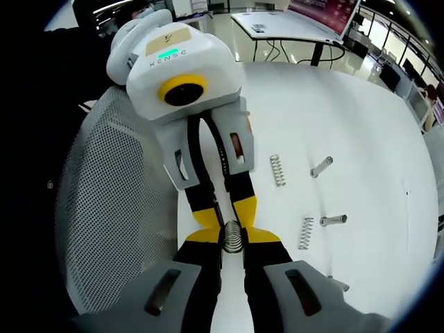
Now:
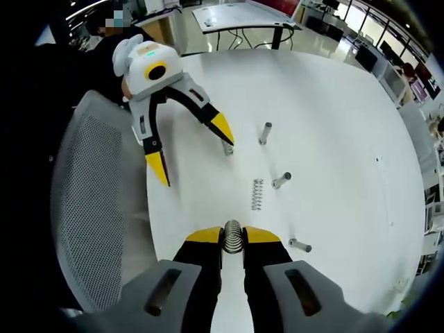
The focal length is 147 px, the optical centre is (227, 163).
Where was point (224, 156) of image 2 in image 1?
[273, 187]
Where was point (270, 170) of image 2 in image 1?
[320, 206]
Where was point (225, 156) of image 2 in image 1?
[275, 187]
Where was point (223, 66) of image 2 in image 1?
[268, 79]
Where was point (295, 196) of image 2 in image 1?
[339, 234]
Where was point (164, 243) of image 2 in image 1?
hidden
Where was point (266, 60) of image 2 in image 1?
[311, 77]
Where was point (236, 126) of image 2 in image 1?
[287, 152]
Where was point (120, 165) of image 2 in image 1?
[144, 182]
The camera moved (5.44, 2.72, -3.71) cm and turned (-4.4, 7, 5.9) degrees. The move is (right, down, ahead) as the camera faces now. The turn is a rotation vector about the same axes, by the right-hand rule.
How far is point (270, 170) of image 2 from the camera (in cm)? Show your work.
Match in image 1: (320, 206)
Lens distortion: too large to triangulate
Estimated depth ≈ 25.8 cm
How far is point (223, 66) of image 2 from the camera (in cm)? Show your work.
Match in image 1: (268, 79)
Lens distortion: too large to triangulate
Estimated depth ≈ 36.7 cm
